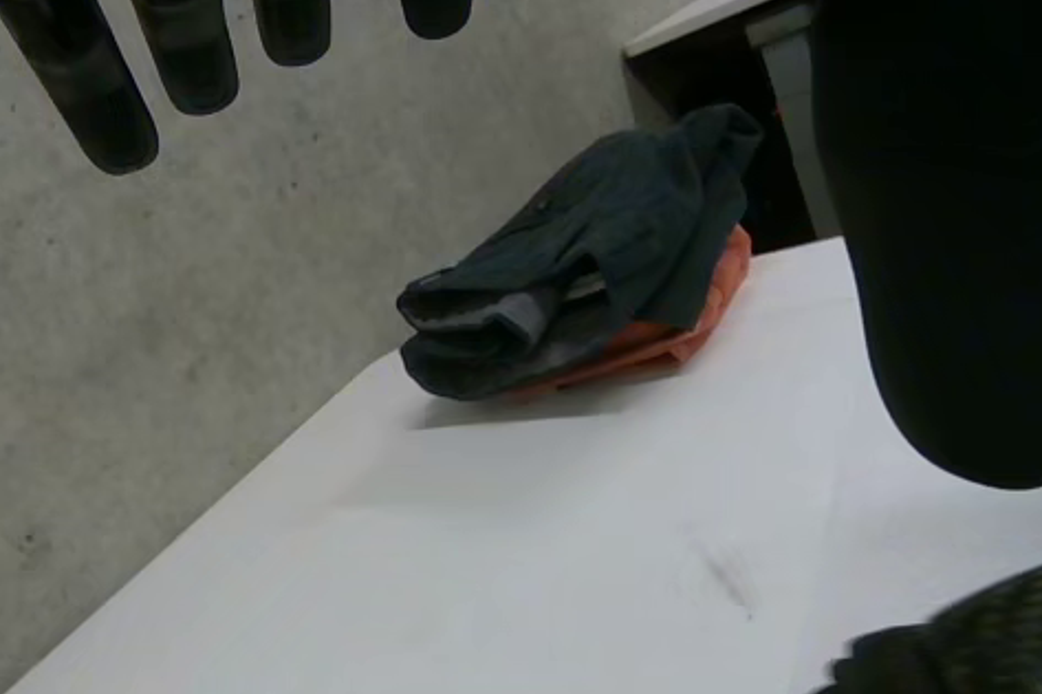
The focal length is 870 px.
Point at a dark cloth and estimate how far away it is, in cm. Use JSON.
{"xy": [617, 243], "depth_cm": 53.8}
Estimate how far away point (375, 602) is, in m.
0.494
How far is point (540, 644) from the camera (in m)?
0.397
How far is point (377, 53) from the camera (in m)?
1.073
